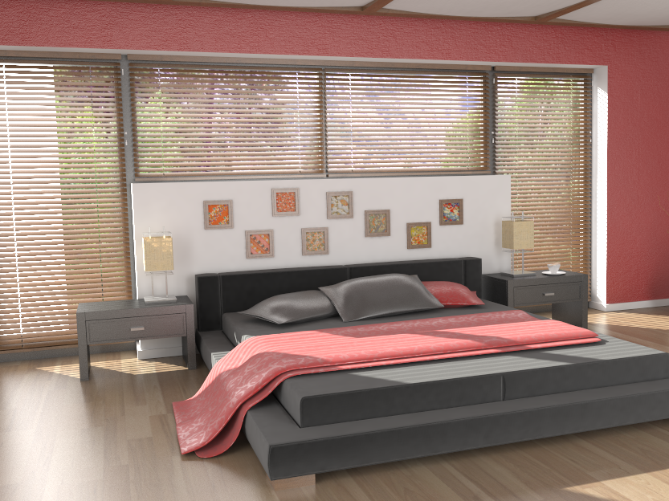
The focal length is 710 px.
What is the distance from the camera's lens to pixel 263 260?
16.8 ft

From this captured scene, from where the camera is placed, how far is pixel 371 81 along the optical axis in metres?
5.53

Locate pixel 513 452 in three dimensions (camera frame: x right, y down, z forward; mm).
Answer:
(764, 861, 3027)

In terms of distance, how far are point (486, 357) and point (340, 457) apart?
1.00m

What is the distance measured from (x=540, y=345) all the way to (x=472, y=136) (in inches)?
109

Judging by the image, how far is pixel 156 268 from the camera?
15.1ft

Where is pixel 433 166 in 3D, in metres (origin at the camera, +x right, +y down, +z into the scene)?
(0.80, -0.68, 5.74)

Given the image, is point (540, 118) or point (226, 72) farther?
point (540, 118)

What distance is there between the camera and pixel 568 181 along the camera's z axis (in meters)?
6.22

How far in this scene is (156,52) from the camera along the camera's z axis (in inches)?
195

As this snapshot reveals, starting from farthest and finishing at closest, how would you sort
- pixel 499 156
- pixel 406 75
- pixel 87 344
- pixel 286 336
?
1. pixel 499 156
2. pixel 406 75
3. pixel 87 344
4. pixel 286 336

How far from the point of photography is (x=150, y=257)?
4.58m

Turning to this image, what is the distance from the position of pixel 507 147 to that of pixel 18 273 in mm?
3899

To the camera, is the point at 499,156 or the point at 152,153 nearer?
the point at 152,153

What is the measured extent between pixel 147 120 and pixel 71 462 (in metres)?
2.71

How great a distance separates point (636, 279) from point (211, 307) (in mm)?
3762

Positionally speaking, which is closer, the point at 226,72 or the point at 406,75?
the point at 226,72

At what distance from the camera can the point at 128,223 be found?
16.7 ft

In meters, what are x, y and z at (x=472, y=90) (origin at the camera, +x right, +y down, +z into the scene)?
(1.13, -1.32, 5.82)

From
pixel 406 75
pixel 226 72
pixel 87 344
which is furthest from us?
pixel 406 75

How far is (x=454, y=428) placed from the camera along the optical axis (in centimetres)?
290

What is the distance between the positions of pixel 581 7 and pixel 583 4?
0.31 ft

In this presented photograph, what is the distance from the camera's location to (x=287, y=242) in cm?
516
